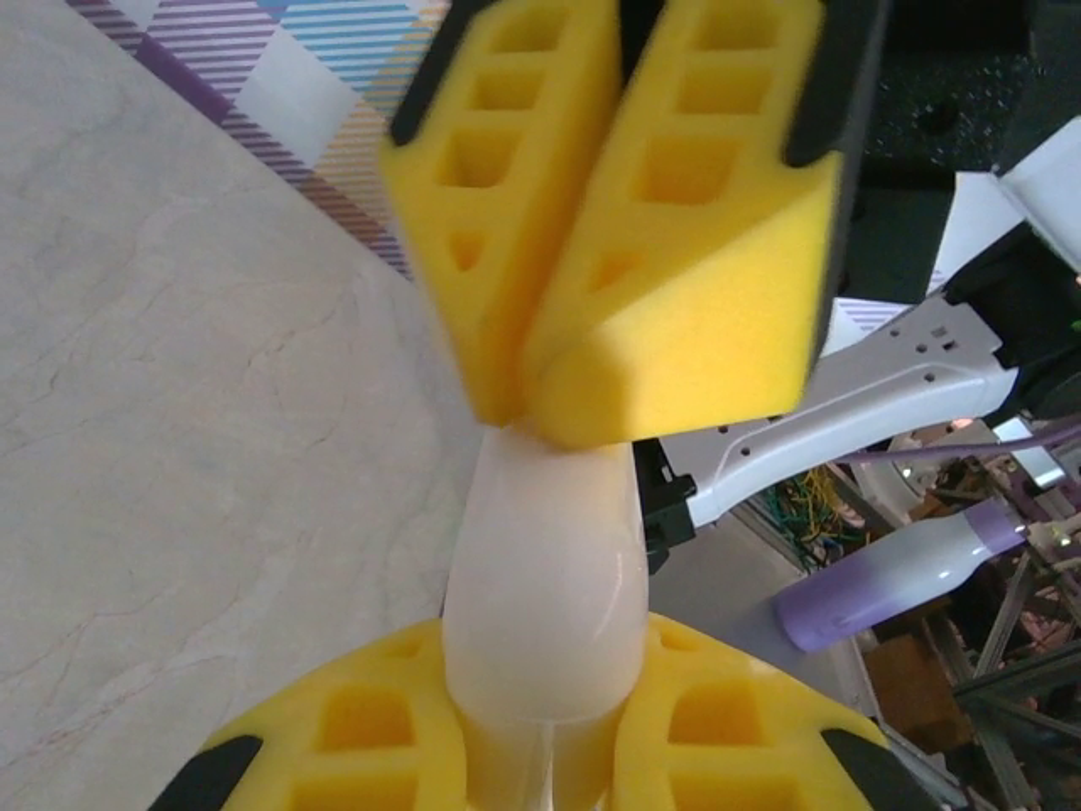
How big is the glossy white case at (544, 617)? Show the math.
Physical span ≈ 2.7 cm
Edges: (533, 727), (562, 453)
Span in pixels = sqrt((562 - 533)^2 + (727 - 453)^2) = 276 px
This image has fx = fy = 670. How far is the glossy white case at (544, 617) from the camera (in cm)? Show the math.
Distance from the camera = focal length * physical span / span in pixels = 670 * 2.7 / 276 = 6.6 cm
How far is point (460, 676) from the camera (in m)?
0.064
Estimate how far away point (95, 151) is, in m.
0.439
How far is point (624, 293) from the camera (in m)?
0.064
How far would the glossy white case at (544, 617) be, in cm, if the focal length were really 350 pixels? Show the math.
Distance from the camera = focal length * physical span / span in pixels = 350 * 2.7 / 276 = 3.4 cm
